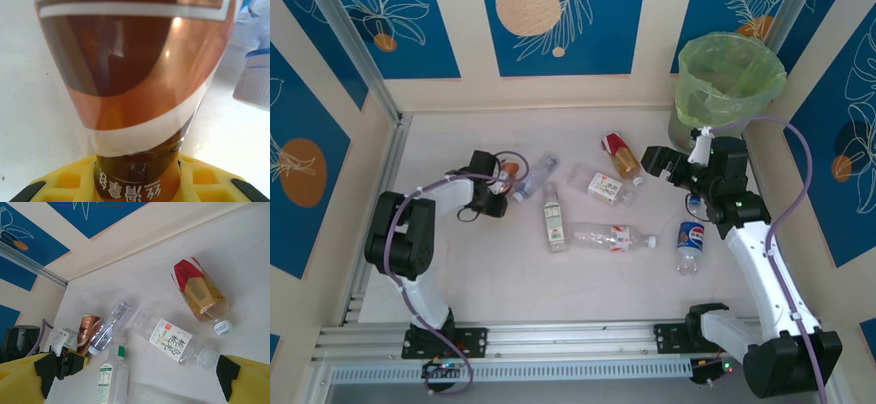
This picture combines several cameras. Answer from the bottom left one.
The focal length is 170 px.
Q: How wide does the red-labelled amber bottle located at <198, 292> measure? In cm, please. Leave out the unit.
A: 6.2
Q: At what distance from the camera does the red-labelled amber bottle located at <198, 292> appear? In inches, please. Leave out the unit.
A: 12.6
